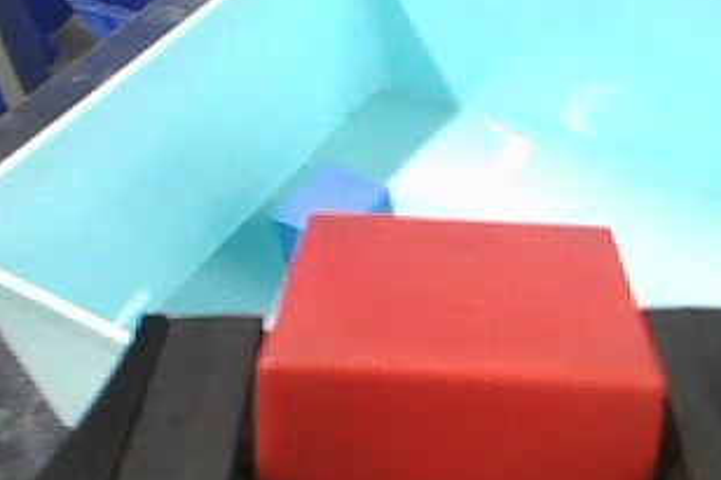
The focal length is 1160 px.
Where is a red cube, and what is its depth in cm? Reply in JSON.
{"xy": [452, 406], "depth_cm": 9.3}
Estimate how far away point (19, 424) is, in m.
0.427
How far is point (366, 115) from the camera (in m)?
0.545
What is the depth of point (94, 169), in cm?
42.9
